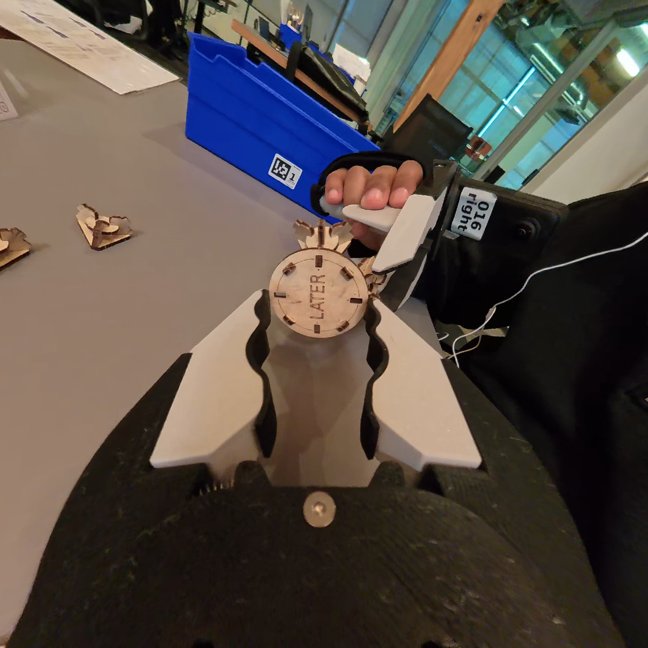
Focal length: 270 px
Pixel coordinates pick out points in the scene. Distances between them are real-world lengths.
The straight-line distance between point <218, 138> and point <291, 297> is 339 mm.
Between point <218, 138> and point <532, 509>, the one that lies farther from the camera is point <218, 138>.
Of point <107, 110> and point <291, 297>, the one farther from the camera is point <107, 110>.
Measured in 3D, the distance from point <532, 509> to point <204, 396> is 80 mm.
